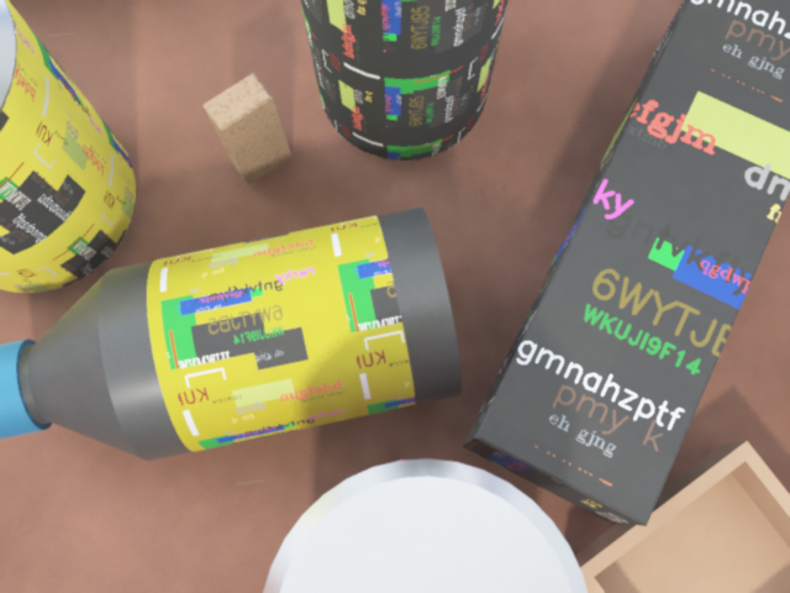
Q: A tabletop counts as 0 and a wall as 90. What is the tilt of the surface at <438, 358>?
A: 44 deg
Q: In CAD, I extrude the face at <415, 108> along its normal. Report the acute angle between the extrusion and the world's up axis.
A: 90 deg
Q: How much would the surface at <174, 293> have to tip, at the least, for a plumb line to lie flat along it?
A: 67 deg
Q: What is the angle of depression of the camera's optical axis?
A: 77 deg
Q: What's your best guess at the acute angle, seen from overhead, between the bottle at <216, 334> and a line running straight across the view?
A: 12 deg
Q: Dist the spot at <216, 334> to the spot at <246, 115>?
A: 3.0 inches
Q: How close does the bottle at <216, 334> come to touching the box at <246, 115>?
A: 1.4 inches
